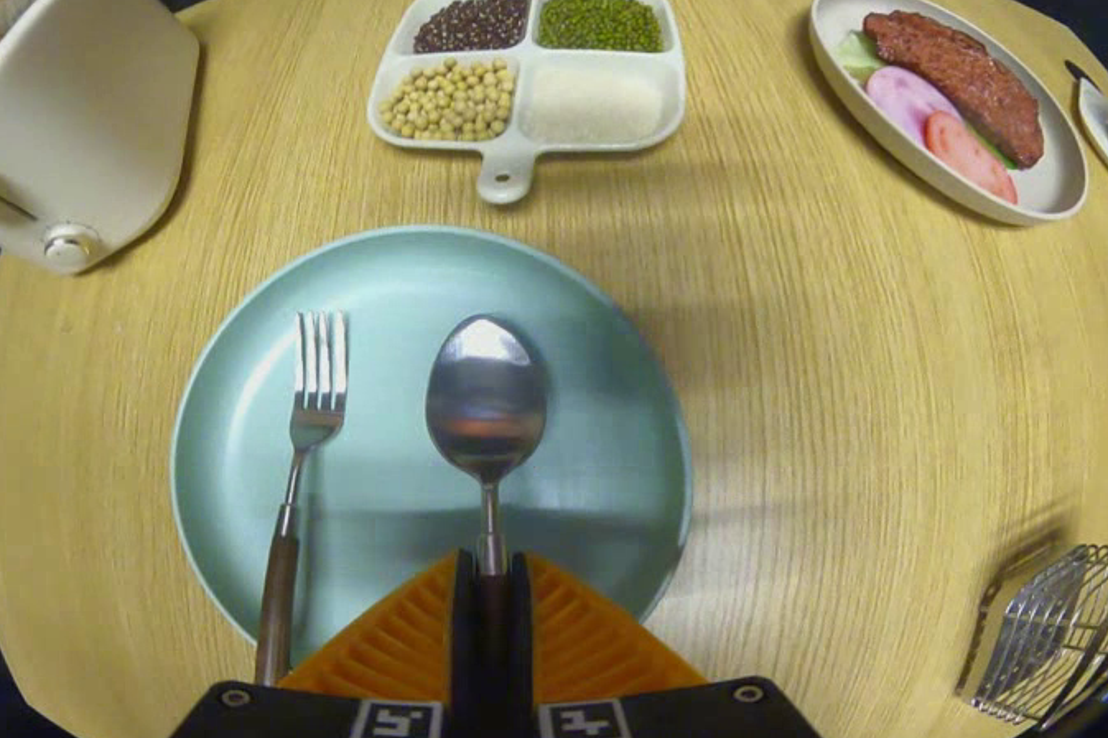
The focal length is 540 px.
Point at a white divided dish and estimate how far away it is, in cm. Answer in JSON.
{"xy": [527, 114], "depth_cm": 23.6}
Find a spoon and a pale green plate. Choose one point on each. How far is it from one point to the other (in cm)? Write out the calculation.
Spoon: pixel (488, 404), depth: about 18.1 cm
Pale green plate: pixel (578, 470), depth: about 19.2 cm
Offset in the image plane: about 4.5 cm
Depth offset = 19.2 - 18.1 = 1.1 cm
Distance = sqrt(offset in the image plane^2 + depth offset^2) = sqrt(4.5^2 + 1.1^2) = 4.6 cm
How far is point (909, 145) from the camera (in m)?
0.178
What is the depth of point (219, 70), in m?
0.323
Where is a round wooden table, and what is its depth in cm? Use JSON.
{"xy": [827, 387], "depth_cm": 19.1}
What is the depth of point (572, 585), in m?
0.121
